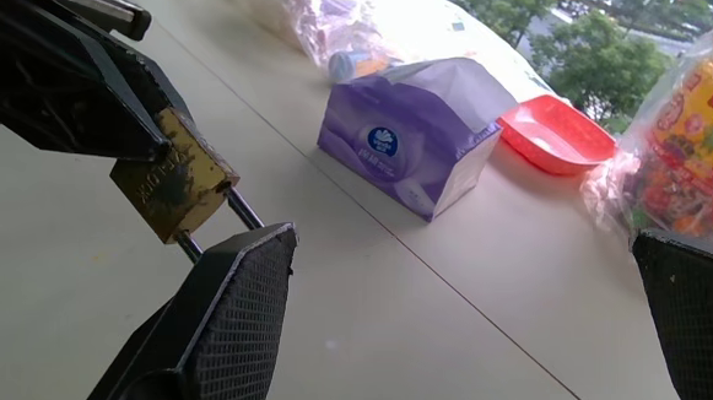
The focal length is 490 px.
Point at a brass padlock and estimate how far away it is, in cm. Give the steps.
Location: (176, 192)
Endpoints: (135, 207), (209, 144)
Size in pixels = sqrt((209 - 135)^2 + (207 - 144)^2) = 97 px
Physical size ≈ 2.6 cm
Distance = focal length * physical size / size in pixels = 490 * 2.6 / 97 = 13.1 cm
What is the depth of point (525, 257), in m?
0.38
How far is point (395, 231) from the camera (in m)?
0.36
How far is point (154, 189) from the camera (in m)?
0.13
